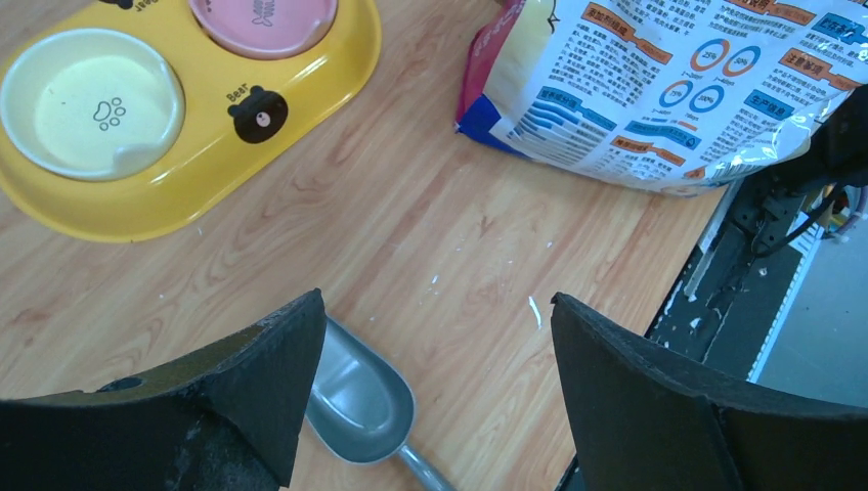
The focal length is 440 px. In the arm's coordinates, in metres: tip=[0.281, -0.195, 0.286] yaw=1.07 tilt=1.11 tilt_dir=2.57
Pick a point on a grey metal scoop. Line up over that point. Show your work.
Grey metal scoop: pixel (359, 413)
Going straight down, the gripper lands at: (394, 328)
Offset right in the picture ≈ -0.029 m
Offset up in the picture ≈ -0.075 m
Picture right, in the arm's axes = (cos(yaw), sin(yaw)) = (cos(1.07), sin(1.07)) = (0.480, 0.877)
Picture up, in the arm's axes = (-sin(yaw), cos(yaw)) = (-0.877, 0.480)
Move = offset right × picture right + offset up × picture up = -0.029 × (0.480, 0.877) + (-0.075) × (-0.877, 0.480) = (0.052, -0.061) m
New position = tip + move = (0.281, -0.195) + (0.052, -0.061) = (0.333, -0.256) m
Distance to move = √(0.052² + (-0.061)²) = 0.080 m
Lined up before moving (within 0.02 m)? 0.080 ≥ 0.02, so no
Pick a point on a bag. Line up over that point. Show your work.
Bag: pixel (655, 94)
Going straight down, the gripper lands at: (394, 328)
Offset right in the picture ≈ 0.179 m
Offset up in the picture ≈ 0.169 m
Picture right, in the arm's axes = (cos(yaw), sin(yaw)) = (cos(1.07), sin(1.07)) = (0.480, 0.877)
Picture up, in the arm's axes = (-sin(yaw), cos(yaw)) = (-0.877, 0.480)
Move = offset right × picture right + offset up × picture up = 0.179 × (0.480, 0.877) + 0.169 × (-0.877, 0.480) = (-0.062, 0.238) m
New position = tip + move = (0.281, -0.195) + (-0.062, 0.238) = (0.219, 0.043) m
Distance to move = √((-0.062)² + 0.238²) = 0.246 m
Lined up before moving (within 0.02 m)? 0.246 ≥ 0.02, so no
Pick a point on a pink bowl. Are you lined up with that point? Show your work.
Pink bowl: pixel (266, 30)
Going straight down, the gripper lands at: (394, 328)
Offset right in the picture ≈ -0.132 m
Offset up in the picture ≈ 0.272 m
Picture right, in the arm's axes = (cos(yaw), sin(yaw)) = (cos(1.07), sin(1.07)) = (0.480, 0.877)
Picture up, in the arm's axes = (-sin(yaw), cos(yaw)) = (-0.877, 0.480)
Move = offset right × picture right + offset up × picture up = -0.132 × (0.480, 0.877) + 0.272 × (-0.877, 0.480) = (-0.302, 0.015) m
New position = tip + move = (0.281, -0.195) + (-0.302, 0.015) = (-0.021, -0.180) m
Distance to move = √((-0.302)² + 0.015²) = 0.302 m
Lined up (within 0.02 m)? 0.302 ≥ 0.02, so no
